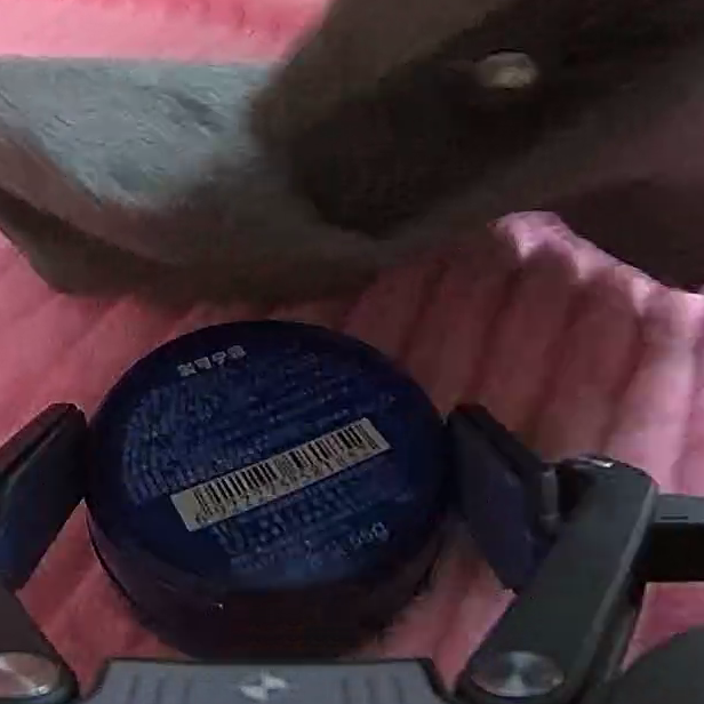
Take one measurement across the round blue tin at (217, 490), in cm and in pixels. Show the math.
Real size ≈ 5.5 cm
Endpoints: (87, 490), (448, 490)
Size in the image = 448 − 87 = 361 px
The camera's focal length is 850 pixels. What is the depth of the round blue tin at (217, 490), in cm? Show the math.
Depth = focal length × real size ÷ size in the image = 850 × 5.5 ÷ 361 = 13.0 cm
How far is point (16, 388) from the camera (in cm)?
18.4
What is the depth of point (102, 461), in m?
0.128
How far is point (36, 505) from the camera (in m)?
0.114
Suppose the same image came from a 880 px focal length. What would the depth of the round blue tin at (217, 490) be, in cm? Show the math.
Depth = focal length × real size ÷ size in the image = 880 × 5.5 ÷ 361 = 13.4 cm
